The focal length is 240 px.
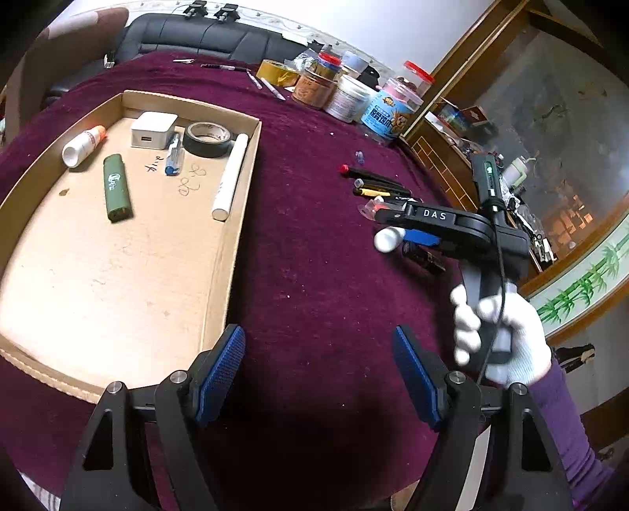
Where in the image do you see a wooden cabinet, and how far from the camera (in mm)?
(444, 157), 1074 mm

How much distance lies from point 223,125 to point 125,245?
0.619 ft

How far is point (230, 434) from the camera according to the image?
0.361 ft

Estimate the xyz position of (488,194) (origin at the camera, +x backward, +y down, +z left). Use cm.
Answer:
(-16.7, -6.3, -15.3)

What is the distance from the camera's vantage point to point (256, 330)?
15.6 centimetres

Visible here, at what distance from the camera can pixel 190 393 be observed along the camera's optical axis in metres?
0.07

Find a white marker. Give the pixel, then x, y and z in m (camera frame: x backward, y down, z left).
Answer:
(231, 178), at (-0.203, -0.080, 0.078)

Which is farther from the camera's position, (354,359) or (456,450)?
(354,359)

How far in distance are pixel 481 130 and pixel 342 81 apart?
1211mm

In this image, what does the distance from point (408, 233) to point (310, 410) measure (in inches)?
9.11

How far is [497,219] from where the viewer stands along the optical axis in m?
0.16

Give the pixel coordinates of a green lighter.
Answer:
(116,186)

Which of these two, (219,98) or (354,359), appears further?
(219,98)

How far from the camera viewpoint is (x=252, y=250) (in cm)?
19.0

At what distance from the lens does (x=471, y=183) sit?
0.92m

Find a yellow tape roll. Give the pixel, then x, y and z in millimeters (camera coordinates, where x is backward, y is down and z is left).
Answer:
(278,72), at (-445, -469, 91)

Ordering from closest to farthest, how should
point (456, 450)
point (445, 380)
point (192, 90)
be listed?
point (456, 450)
point (445, 380)
point (192, 90)

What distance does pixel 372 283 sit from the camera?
0.786ft

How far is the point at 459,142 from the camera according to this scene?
1127mm

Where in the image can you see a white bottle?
[83, 146]

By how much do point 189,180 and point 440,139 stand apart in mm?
1390

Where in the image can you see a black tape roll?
(208, 138)

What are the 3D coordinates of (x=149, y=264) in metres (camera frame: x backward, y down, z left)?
(-0.137, -0.001, 0.114)
